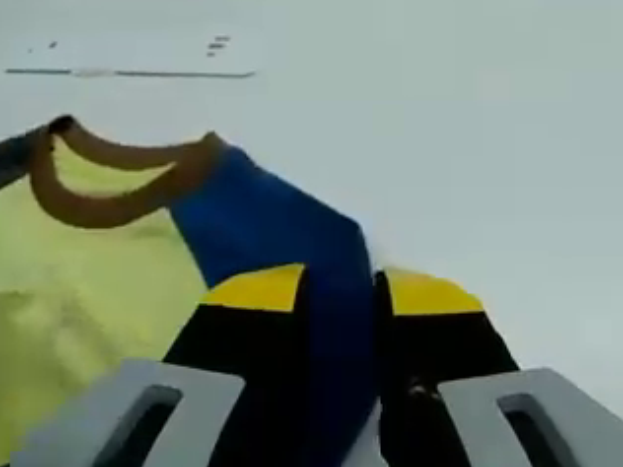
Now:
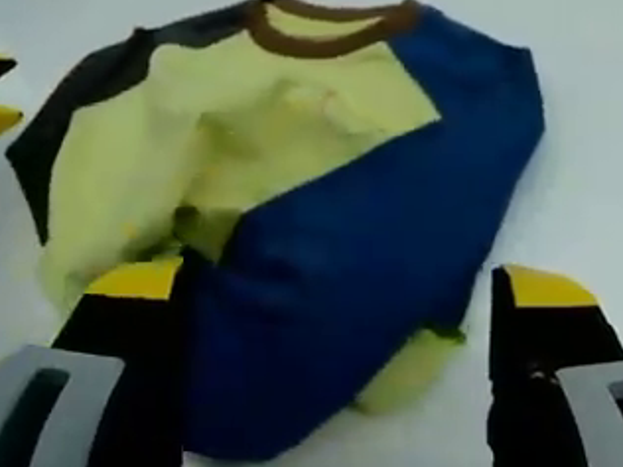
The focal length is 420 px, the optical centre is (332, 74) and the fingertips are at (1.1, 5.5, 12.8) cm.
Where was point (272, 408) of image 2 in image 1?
out of view
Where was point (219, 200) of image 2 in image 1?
out of view
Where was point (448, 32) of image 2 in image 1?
[252, 187]
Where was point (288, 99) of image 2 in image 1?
[18, 320]
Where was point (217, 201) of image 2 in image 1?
out of view
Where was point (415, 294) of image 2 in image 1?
out of view
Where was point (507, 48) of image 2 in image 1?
[331, 214]
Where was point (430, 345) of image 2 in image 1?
out of view
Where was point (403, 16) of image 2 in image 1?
[198, 163]
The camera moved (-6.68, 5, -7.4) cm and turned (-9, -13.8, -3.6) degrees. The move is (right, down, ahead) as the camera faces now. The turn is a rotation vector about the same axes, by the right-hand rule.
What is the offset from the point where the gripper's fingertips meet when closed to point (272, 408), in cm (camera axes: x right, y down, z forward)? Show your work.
Same point in image 1: out of view, so can't triangulate
Estimated depth: about 11.8 cm
Right of the camera: about -2.2 cm
Down from the camera: about 12.4 cm
Offset = (right, down, depth) - fingertips = (-2.2, 12.4, 11.8) - (1.1, 5.5, 12.8) = (-3.3, 6.9, -1.0) cm
Between the fingers? no
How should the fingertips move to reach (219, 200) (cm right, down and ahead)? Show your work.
Same point in image 1: out of view, so can't triangulate
Estimated depth: about 16.9 cm
Right of the camera: about -4.8 cm
Down from the camera: about 5.4 cm
Offset = (right, down, depth) - fingertips = (-4.8, 5.4, 16.9) - (1.1, 5.5, 12.8) = (-5.9, -0.1, 4.1) cm
Between the fingers? no
